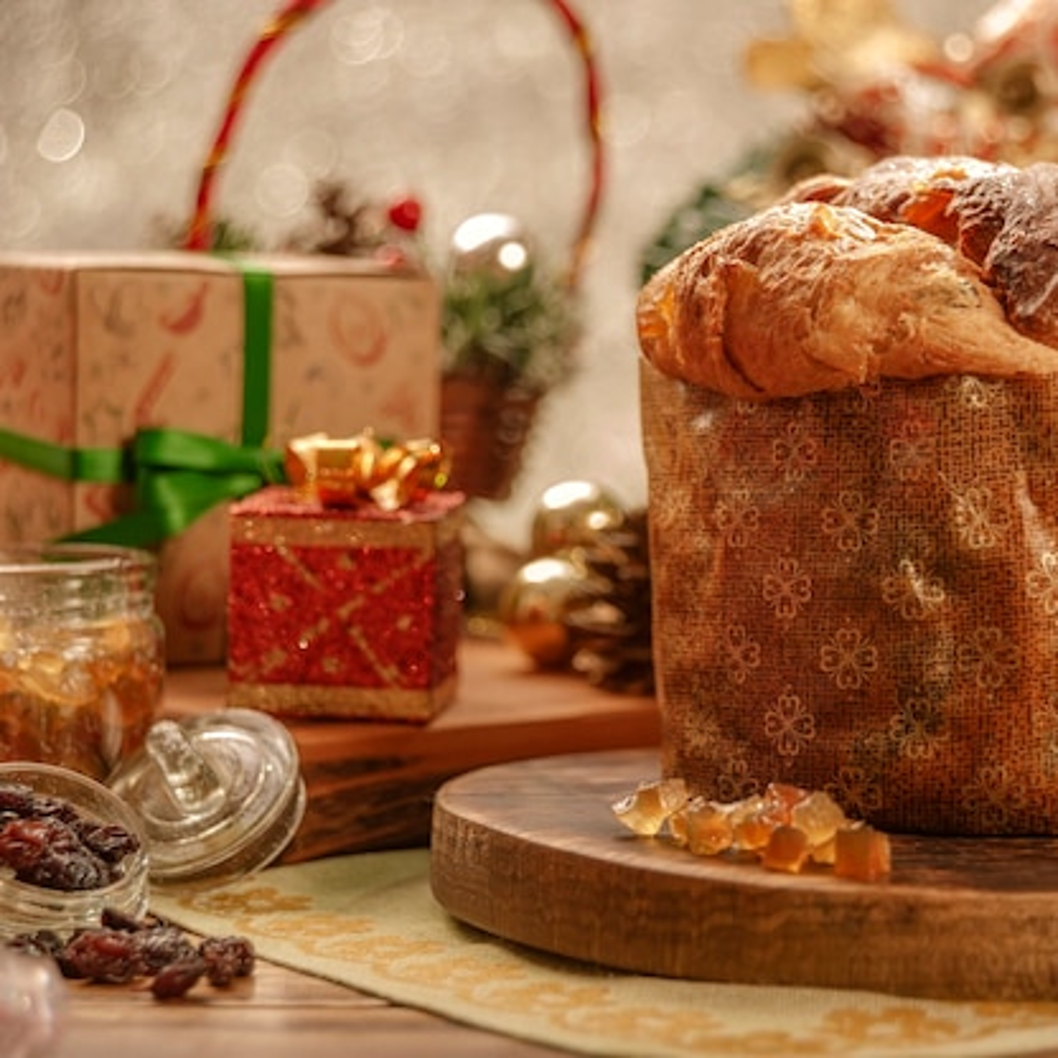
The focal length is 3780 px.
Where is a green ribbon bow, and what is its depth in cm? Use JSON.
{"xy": [171, 453], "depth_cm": 119.7}
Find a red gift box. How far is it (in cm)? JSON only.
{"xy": [344, 606], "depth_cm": 111.8}
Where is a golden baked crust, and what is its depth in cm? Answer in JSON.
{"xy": [944, 286], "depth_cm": 98.3}
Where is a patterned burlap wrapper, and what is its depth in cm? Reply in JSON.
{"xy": [972, 598], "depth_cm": 99.3}
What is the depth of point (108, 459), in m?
1.196
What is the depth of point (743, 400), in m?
1.016
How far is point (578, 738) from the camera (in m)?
1.167
